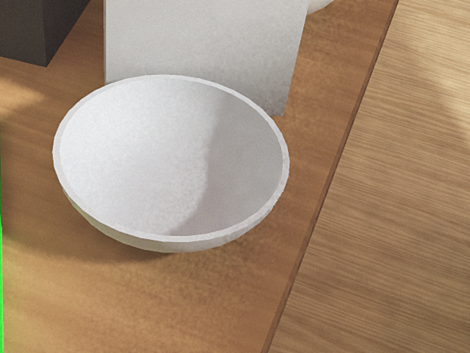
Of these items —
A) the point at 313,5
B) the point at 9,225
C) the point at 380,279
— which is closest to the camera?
the point at 9,225

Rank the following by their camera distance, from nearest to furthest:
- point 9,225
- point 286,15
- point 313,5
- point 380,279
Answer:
point 9,225 < point 286,15 < point 313,5 < point 380,279

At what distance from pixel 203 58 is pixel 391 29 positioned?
1.330 meters

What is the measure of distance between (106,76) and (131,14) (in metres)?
0.040

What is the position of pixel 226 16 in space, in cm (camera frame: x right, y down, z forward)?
(-0.4, -7.6, 35.3)

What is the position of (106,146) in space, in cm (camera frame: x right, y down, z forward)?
(-6.2, -1.4, 36.0)

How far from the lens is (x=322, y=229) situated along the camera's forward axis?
3.948 feet

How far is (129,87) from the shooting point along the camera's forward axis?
1.195 feet

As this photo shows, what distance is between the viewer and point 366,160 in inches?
52.26

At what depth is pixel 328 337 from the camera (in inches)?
41.89

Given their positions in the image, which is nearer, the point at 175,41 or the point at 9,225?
the point at 9,225

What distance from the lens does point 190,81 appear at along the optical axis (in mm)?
370

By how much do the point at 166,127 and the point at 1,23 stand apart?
0.353 ft

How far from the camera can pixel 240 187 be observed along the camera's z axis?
0.357 meters

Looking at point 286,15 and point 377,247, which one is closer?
point 286,15

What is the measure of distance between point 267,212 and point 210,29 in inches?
3.83

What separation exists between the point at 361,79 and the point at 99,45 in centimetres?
15.4

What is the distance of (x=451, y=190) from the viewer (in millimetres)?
1303

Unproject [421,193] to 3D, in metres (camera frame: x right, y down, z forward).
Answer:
(0.323, 0.029, 1.289)

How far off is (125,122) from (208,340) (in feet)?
0.396

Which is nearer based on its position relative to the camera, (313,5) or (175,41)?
(175,41)

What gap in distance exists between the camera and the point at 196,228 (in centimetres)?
34.0

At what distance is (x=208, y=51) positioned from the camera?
36.7cm
